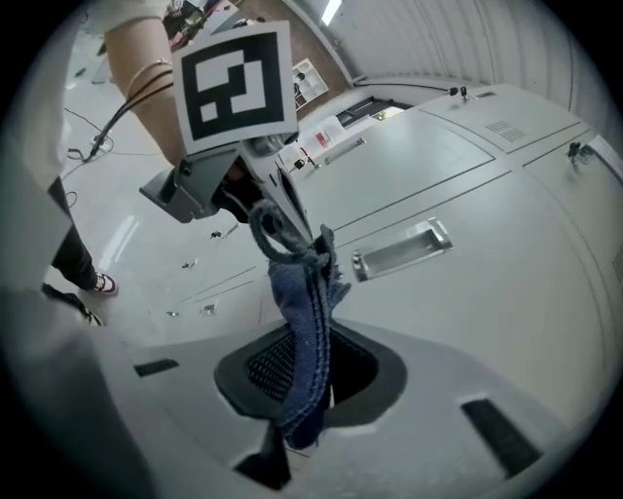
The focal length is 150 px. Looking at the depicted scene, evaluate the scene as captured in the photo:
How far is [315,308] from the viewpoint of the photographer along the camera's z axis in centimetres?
8.5

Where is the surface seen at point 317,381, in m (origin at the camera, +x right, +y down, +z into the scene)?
(0.003, 0.078, 0.066)

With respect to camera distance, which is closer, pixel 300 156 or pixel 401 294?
pixel 401 294

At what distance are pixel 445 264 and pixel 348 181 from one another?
7.81 inches

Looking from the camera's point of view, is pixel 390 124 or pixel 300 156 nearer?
pixel 390 124

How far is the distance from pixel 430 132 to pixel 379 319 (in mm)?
326

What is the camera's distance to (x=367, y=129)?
0.306 meters

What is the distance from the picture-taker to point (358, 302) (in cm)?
14.4

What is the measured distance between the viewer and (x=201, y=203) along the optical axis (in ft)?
0.261

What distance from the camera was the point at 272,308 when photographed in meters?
0.207

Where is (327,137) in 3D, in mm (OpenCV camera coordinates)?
(139, -1024, 1207)

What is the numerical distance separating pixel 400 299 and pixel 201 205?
0.179 m

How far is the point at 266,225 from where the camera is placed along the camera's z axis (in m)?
0.123

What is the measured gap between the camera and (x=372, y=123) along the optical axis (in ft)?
6.022

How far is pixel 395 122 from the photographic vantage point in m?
0.255

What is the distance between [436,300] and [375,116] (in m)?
3.049

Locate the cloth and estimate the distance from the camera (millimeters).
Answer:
(304, 323), 80 millimeters

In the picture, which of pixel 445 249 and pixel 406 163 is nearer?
pixel 445 249
